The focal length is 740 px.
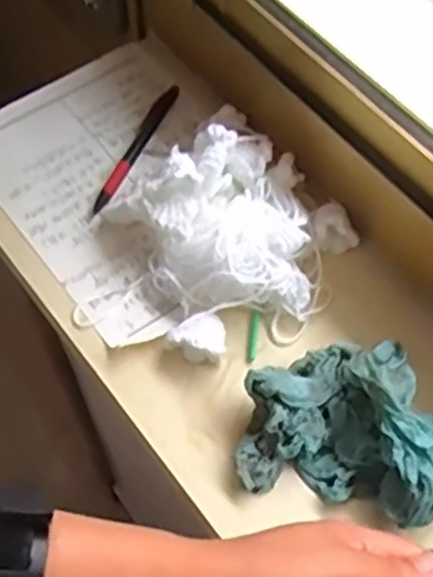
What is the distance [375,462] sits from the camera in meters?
0.458

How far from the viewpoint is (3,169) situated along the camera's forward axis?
0.589 metres

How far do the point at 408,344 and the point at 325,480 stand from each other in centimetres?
13.3

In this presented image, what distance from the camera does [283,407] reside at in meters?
0.457

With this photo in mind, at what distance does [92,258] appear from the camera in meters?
0.551

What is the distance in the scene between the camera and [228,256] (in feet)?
1.622

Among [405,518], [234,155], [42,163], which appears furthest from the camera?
[42,163]

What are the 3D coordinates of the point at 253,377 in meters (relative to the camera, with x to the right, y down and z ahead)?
(0.023, 0.056, 0.458)

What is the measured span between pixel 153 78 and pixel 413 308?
0.295m

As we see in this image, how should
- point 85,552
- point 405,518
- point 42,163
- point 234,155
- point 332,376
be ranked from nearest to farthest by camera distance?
point 85,552 → point 405,518 → point 332,376 → point 234,155 → point 42,163

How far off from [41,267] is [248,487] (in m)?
0.227

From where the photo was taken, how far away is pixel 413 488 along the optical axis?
0.427 m

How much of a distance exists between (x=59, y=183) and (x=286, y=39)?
213 mm

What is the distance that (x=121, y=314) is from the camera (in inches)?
20.73

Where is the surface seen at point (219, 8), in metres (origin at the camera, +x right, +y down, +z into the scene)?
(0.003, -0.217, 0.582)

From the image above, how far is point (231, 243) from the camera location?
0.502 metres

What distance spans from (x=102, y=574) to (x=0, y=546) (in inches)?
1.65

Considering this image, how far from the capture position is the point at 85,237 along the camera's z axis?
56.2 cm

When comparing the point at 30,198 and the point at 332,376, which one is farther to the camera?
the point at 30,198

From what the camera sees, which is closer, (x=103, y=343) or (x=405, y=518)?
(x=405, y=518)

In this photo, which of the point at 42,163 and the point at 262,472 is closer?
the point at 262,472

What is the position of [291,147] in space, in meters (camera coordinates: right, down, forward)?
(0.057, -0.108, 0.571)

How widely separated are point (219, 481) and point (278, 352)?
10.2 cm
